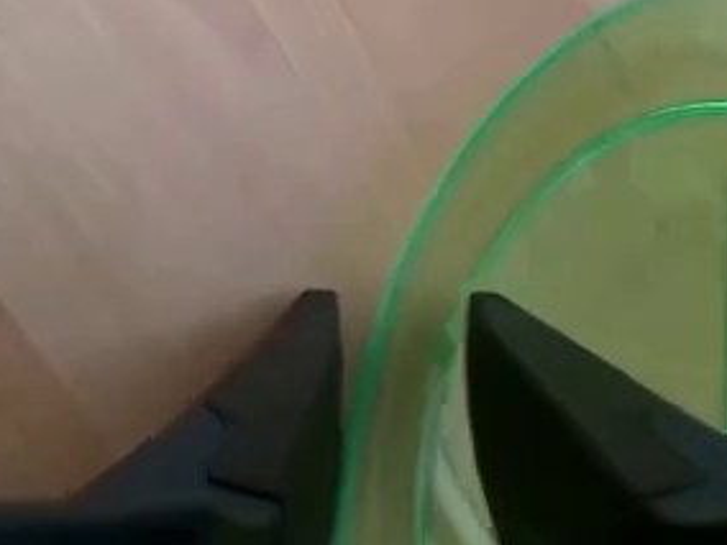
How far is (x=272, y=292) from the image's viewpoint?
0.098 m

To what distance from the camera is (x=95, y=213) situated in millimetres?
91

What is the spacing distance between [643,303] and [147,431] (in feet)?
0.231

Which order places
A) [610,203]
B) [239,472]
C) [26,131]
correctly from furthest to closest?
[610,203] > [26,131] > [239,472]

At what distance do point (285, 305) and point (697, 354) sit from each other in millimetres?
64

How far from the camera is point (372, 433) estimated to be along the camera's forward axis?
10.3 cm

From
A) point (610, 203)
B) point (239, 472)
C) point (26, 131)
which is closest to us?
point (239, 472)

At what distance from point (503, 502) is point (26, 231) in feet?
0.194

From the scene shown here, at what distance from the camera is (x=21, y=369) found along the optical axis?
8.8 cm

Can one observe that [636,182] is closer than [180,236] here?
No

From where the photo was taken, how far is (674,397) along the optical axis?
123 mm

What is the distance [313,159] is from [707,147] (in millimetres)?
63

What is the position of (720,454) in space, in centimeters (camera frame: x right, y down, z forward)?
(2.8, 1.4, 6.8)

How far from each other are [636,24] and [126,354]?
0.084 metres

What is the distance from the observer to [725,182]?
0.417 feet

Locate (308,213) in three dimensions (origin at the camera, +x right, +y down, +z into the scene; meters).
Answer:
(-0.007, -0.007, 0.099)

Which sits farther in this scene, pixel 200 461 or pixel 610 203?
pixel 610 203

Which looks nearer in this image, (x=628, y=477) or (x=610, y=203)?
(x=628, y=477)

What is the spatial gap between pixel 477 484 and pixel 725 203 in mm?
57

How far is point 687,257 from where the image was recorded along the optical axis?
0.407ft

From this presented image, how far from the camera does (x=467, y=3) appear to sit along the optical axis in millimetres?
109

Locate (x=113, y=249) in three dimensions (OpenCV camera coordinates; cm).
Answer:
(-2.8, -0.3, 9.2)

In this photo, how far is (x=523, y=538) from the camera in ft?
0.285
